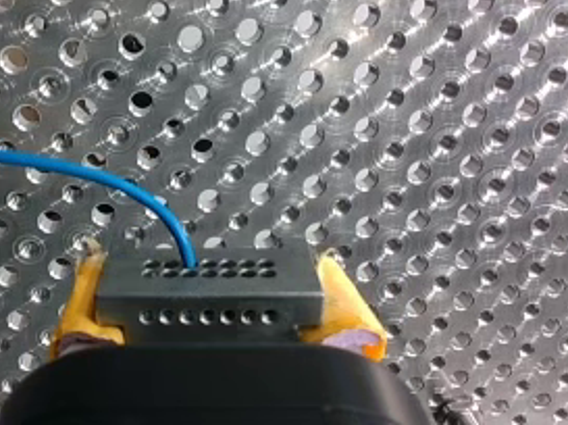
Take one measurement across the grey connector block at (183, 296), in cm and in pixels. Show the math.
Real size ≈ 4.0 cm
Opposite edges: (96, 298), (321, 293)
Apparent size = √((321 − 96)² + (298 − 293)²) = 225 px
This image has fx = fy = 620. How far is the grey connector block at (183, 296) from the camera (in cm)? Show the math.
Depth = focal length × real size ÷ apparent size = 620 × 4.0 ÷ 225 = 11.0 cm
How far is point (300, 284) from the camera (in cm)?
11.5
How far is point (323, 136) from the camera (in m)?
0.230
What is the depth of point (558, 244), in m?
0.256
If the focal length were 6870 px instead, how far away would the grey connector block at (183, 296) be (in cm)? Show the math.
Depth = focal length × real size ÷ apparent size = 6870 × 4.0 ÷ 225 = 122.1 cm
